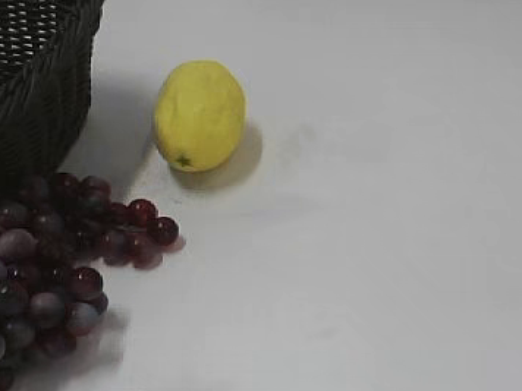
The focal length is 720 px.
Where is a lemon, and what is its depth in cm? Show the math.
Position in the image: (201, 114)
Edge pixels: (200, 60), (200, 172)
Apparent span = 172 − 60 = 112 px
Actual span ≈ 7.5 cm
Distance from the camera = focal length × actual span / apparent span = 720 × 7.5 / 112 = 48.2 cm
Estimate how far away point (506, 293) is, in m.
0.434
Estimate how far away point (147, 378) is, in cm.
40.4
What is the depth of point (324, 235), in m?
0.469
